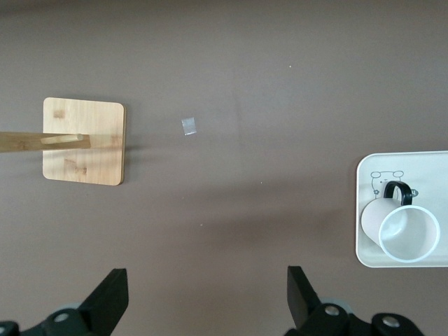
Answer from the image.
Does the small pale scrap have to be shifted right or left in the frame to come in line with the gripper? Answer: right
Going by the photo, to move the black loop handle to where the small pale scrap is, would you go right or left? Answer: left
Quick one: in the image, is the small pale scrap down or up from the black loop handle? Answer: up
